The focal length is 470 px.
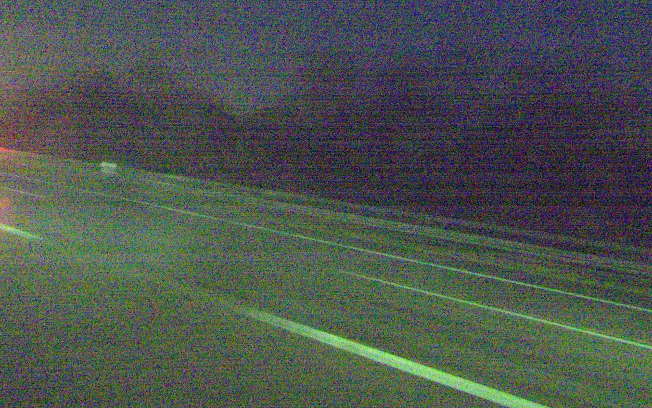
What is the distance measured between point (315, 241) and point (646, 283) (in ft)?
30.5

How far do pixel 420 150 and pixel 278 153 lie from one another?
9476 mm

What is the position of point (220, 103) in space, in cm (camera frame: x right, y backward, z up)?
(-952, -4303, 875)

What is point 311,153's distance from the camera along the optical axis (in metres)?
30.3

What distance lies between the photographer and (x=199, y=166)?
96.8 ft

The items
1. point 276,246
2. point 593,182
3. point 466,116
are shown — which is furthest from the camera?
point 466,116

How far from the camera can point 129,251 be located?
328 inches

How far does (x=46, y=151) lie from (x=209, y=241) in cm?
3631

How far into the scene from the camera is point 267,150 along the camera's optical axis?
30.0 m

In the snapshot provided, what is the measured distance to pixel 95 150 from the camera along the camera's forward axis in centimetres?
3647

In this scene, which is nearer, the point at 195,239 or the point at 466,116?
the point at 195,239

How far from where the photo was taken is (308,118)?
26.1 meters

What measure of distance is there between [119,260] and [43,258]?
102 cm

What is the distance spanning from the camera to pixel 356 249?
1352 centimetres

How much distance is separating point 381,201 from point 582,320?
16836mm

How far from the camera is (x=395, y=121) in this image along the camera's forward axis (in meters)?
27.9

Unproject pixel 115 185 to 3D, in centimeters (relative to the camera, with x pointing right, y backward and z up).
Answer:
(-1127, -2574, 96)

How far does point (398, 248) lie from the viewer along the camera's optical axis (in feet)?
53.0

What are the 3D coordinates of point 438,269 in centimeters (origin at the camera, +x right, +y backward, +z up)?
(269, -1134, -150)

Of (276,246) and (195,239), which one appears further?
(276,246)

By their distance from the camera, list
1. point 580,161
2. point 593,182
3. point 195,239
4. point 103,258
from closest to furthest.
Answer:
point 103,258
point 195,239
point 580,161
point 593,182

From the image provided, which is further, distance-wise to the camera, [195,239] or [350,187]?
[350,187]

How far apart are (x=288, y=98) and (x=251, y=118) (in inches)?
249
